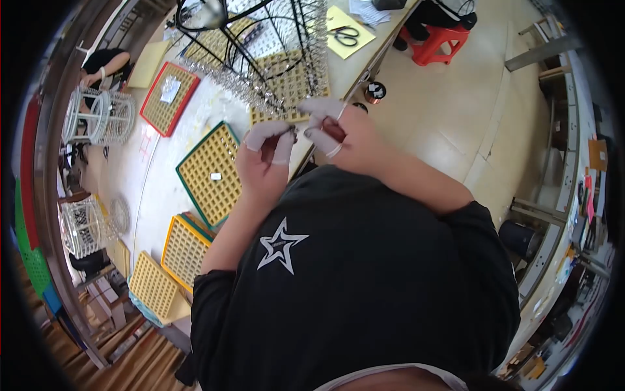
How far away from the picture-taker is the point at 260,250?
23.5 cm

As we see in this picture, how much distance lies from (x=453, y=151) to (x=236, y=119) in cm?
145.7

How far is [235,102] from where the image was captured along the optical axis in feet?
1.899

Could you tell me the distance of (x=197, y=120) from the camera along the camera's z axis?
595 mm

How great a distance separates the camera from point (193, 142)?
616 mm

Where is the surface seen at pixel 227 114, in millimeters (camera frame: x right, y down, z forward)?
(-303, -280, 595)

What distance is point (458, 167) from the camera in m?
1.242

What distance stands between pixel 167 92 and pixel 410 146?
4.764 feet

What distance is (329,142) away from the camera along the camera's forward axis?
221 millimetres

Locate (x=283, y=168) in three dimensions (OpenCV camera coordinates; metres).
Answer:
(-0.039, -0.033, 0.234)

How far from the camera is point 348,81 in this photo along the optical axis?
551 millimetres

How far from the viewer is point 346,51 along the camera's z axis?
53.1 centimetres

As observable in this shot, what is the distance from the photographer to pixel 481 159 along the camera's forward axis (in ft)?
3.961

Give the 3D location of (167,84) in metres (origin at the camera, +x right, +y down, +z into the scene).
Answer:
(-0.602, -0.455, 0.549)
